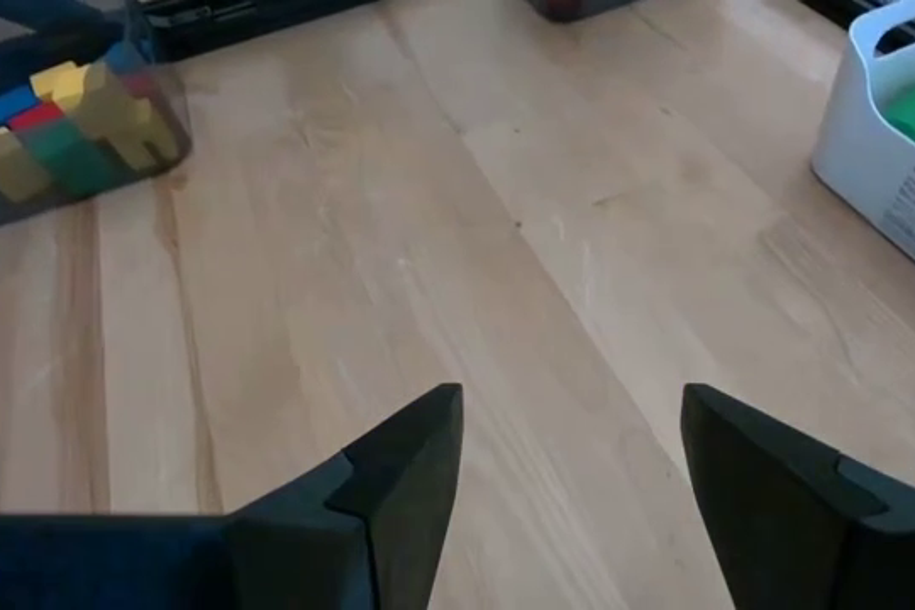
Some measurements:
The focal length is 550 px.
Q1. Where is the green block at 85,171 left-right relative to the gripper fingers, and how far?
A1. Left 29.3 cm.

Q2. Along the approach direction, how far must the gripper still advance to reach the green block at 85,171?
A2. 26.7 cm.

